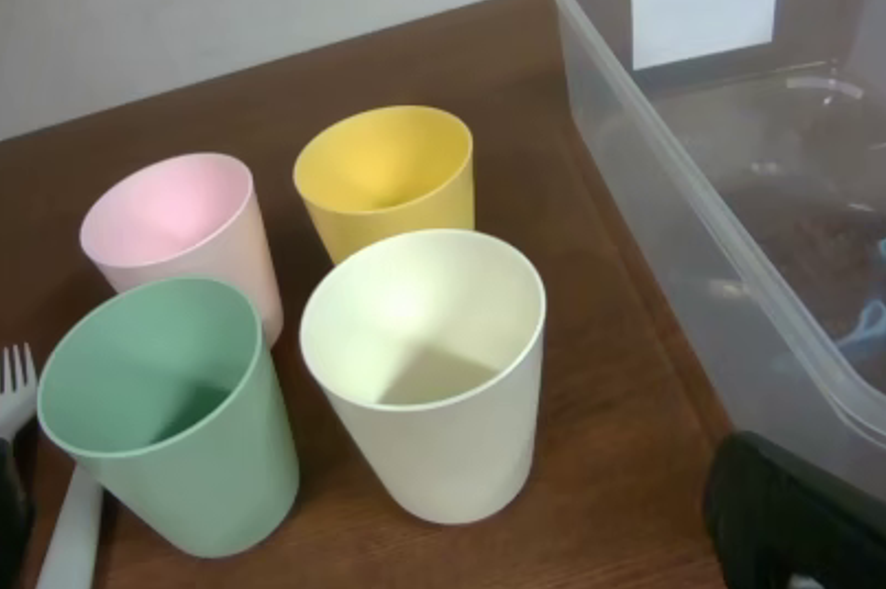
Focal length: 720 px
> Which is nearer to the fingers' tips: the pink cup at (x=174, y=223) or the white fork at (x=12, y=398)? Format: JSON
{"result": "pink cup"}
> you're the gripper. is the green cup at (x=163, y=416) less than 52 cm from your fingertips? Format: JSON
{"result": true}
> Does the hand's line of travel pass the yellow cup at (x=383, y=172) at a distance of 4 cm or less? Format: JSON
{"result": false}
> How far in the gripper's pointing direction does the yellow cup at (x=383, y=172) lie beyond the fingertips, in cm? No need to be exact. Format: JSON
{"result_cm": 24}
